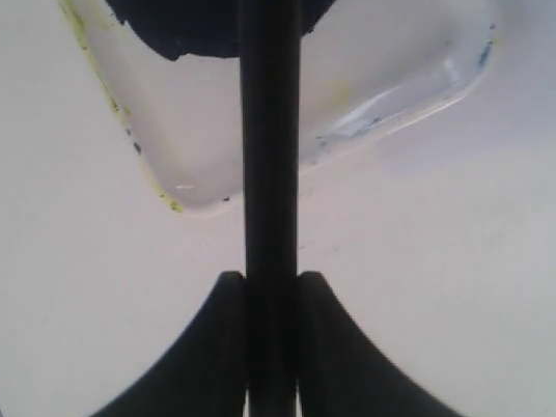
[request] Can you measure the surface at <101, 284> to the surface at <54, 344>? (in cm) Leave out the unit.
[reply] 8.9
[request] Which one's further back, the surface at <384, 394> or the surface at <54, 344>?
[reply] surface at <54, 344>
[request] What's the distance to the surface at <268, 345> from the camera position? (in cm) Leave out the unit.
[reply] 10.6
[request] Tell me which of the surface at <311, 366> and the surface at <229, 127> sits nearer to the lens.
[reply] surface at <311, 366>
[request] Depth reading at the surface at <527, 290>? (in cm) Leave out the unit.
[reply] 23.5
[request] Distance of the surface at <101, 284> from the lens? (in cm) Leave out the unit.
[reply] 36.1
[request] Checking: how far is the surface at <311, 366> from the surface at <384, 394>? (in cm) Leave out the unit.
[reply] 1.9
